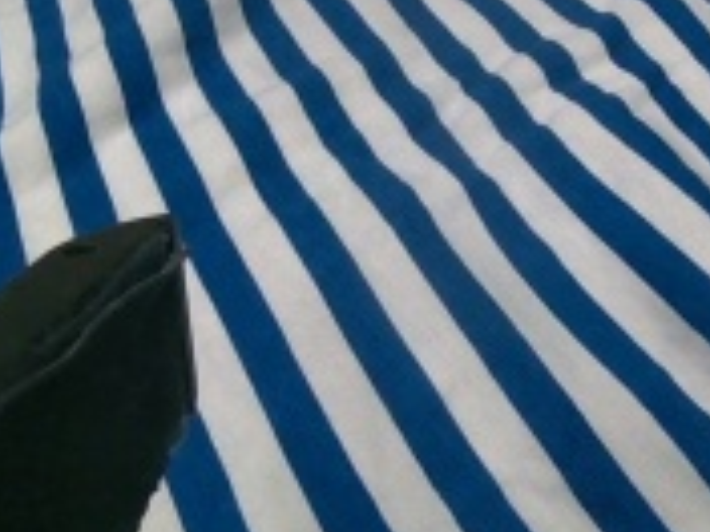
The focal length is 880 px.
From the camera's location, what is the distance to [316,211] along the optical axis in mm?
190

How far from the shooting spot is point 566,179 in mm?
185

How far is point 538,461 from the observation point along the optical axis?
0.145m

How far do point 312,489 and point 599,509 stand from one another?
4.6 cm

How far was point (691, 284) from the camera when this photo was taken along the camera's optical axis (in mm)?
159

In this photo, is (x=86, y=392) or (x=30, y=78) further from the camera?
(x=30, y=78)

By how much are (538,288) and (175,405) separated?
9.4cm

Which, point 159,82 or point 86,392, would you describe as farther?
point 159,82

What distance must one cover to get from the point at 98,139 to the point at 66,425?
0.496 feet

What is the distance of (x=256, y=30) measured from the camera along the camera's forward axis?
0.240 meters

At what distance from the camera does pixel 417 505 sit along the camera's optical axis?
14.4cm

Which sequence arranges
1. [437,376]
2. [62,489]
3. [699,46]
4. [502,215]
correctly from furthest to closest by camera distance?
[699,46] → [502,215] → [437,376] → [62,489]

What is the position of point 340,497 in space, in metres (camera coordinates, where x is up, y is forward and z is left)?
(-0.037, 0.147, 0.002)

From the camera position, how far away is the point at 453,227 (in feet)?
0.594

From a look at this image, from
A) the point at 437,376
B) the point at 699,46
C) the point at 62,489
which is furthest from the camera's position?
the point at 699,46

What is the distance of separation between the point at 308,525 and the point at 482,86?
11.3cm

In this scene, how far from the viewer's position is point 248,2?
0.242 meters

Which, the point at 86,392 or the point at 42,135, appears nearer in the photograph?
the point at 86,392

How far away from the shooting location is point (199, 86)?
0.736 feet

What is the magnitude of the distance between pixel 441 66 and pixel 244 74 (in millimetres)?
50

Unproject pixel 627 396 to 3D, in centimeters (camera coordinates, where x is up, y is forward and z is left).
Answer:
(-2.3, 14.9, -4.7)

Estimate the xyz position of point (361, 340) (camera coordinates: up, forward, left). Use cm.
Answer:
(-1.4, 16.6, -0.2)

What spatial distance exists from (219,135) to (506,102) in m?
0.067
